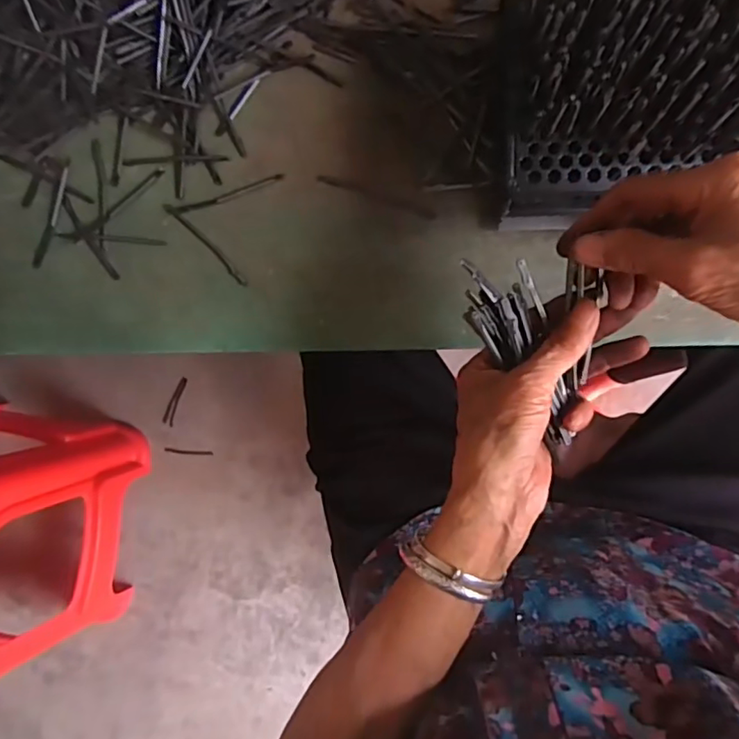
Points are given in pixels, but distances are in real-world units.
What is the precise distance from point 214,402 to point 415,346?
27.87 inches

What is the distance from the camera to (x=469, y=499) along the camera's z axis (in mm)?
293

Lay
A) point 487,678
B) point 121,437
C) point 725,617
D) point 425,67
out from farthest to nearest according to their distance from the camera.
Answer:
point 121,437 → point 425,67 → point 725,617 → point 487,678

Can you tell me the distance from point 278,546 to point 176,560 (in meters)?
0.199

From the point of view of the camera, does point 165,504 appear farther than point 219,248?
Yes

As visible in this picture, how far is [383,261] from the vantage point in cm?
44.3

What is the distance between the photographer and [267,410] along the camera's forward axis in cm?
105.1

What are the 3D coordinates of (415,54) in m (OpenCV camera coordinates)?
(0.036, -0.247, 0.431)

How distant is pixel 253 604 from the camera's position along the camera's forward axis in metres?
1.065

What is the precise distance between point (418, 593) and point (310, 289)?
9.80 inches

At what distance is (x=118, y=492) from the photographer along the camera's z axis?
991 millimetres

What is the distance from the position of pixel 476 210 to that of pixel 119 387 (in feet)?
2.845

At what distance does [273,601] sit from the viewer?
106.3 centimetres

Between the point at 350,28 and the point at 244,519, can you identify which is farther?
the point at 244,519

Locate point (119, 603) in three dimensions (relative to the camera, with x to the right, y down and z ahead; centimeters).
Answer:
(-47.4, 44.2, 104.1)

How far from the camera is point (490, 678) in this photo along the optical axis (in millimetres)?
308

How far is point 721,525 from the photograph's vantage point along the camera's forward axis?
0.443 m

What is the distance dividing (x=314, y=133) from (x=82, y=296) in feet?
0.782

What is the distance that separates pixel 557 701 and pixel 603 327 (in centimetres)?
20.5

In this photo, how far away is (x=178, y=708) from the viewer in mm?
1089

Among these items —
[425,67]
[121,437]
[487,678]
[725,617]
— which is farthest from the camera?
[121,437]

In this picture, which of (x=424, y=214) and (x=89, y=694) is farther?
(x=89, y=694)

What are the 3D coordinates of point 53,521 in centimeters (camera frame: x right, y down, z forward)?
(-63.0, 30.4, 109.6)
